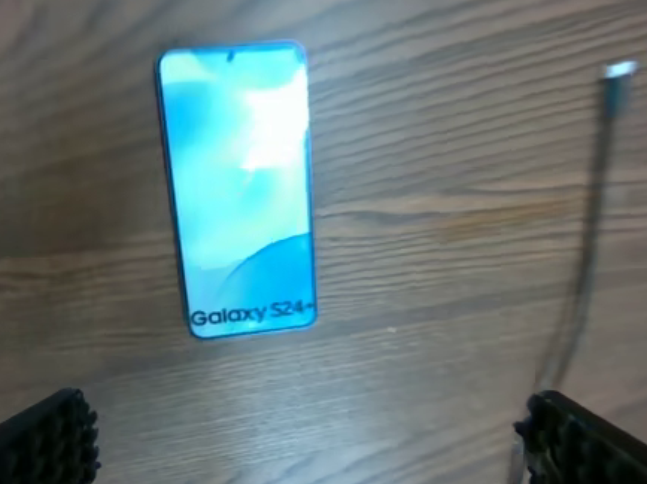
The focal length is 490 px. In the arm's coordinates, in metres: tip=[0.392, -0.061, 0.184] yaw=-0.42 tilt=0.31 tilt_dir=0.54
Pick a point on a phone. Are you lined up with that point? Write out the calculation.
Phone: at (231, 88)
Where the gripper would land: (237, 241)
Offset right in the picture ≈ -0.001 m
Offset up in the picture ≈ 0.082 m
Picture right, in the arm's axes = (cos(yaw), sin(yaw)) = (cos(-0.42), sin(-0.42)) = (0.913, -0.408)
Picture up, in the arm's axes = (-sin(yaw), cos(yaw)) = (0.408, 0.913)
Move = offset right × picture right + offset up × picture up = -0.001 × (0.913, -0.408) + 0.082 × (0.408, 0.913) = (0.033, 0.075) m
Target = tip + move = (0.392, -0.061) + (0.033, 0.075) = (0.425, 0.014) m
Length of the move = √(0.033² + 0.075²) = 0.082 m
Lined up (within 0.02 m)? 0.082 ≥ 0.02, so no
